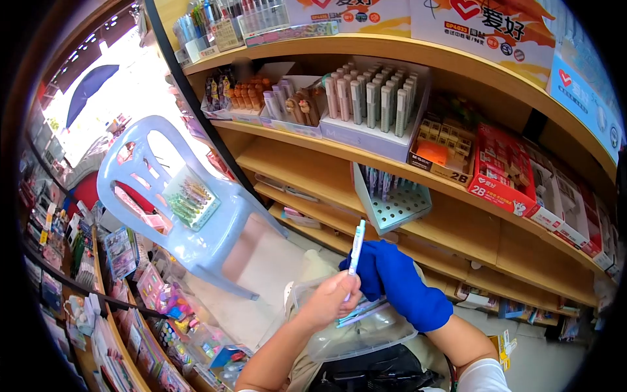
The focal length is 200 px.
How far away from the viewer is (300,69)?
547 mm

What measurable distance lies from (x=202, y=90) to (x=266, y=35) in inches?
17.69

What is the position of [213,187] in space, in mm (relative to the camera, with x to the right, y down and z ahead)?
(-467, -39, 743)

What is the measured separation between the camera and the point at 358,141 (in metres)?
0.324

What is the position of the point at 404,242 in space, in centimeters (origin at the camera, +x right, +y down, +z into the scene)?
(26.0, 15.1, 61.5)

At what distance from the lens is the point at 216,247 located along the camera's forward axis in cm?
59.2

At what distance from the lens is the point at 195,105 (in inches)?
20.19

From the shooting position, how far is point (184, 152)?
2.210ft

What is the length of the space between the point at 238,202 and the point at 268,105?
1.299 ft

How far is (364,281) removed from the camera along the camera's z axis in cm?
28.2

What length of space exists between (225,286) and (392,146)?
75.8 cm

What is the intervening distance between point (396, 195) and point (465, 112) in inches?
10.33

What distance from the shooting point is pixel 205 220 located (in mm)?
667

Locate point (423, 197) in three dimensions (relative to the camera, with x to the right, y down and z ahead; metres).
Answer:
(0.242, 0.001, 0.456)

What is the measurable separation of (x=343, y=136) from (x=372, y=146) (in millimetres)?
53

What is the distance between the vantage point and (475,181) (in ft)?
0.772

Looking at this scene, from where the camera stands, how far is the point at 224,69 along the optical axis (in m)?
0.450

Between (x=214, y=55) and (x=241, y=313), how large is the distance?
41.65 inches
